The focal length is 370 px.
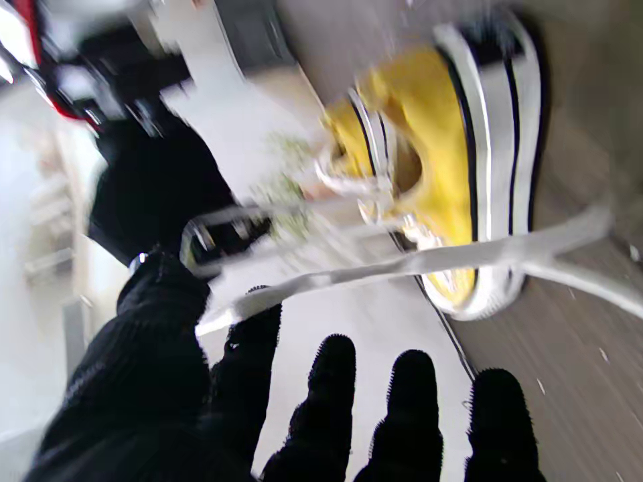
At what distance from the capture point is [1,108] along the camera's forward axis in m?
0.796

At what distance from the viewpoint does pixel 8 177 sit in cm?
70.9

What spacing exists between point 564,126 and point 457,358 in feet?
1.362

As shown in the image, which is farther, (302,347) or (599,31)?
(302,347)

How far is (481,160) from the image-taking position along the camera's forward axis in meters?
0.178

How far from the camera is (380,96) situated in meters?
0.167

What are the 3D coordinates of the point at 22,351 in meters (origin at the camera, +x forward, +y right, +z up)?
(0.557, -0.494, -0.182)

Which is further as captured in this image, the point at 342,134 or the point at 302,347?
the point at 302,347

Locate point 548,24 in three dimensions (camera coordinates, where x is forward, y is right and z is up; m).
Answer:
(0.157, 0.091, 0.087)

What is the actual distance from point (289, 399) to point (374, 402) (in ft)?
0.390

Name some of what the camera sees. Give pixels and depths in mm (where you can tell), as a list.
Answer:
- lace [389, 268]
- table [616, 401]: 214 mm

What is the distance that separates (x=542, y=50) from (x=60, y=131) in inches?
34.69

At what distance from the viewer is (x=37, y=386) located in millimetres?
532

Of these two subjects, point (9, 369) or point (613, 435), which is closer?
point (613, 435)

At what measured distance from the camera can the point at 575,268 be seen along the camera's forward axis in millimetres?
197

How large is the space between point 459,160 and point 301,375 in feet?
1.378

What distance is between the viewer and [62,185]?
684mm

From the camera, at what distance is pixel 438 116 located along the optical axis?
16.7 cm
